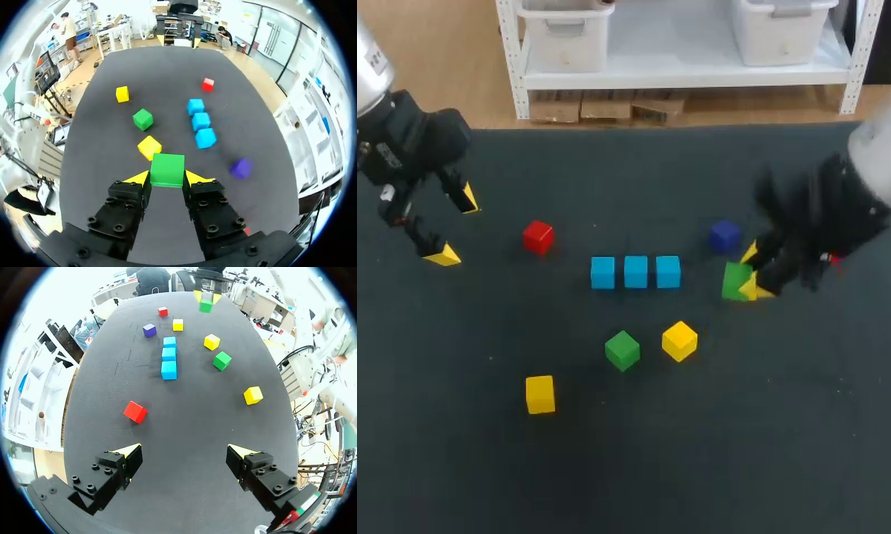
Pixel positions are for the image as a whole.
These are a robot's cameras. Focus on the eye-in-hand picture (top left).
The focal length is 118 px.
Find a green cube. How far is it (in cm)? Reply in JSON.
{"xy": [167, 169], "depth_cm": 10.0}
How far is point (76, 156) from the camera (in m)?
0.21
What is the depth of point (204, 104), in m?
0.31
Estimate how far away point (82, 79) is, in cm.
160.0
